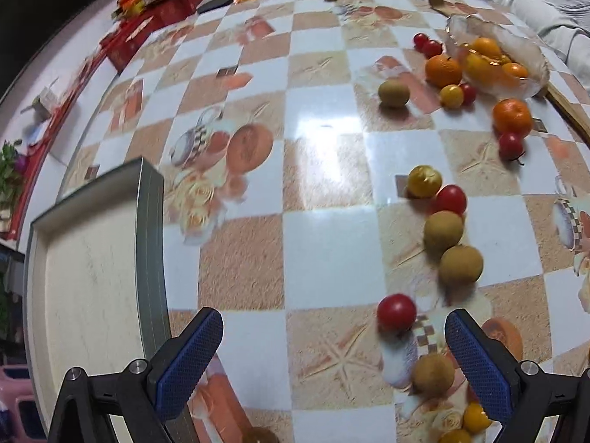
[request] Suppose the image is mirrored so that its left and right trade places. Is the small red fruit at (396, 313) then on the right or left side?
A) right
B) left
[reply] B)
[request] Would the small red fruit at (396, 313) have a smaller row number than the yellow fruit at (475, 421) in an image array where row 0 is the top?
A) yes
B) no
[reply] A)
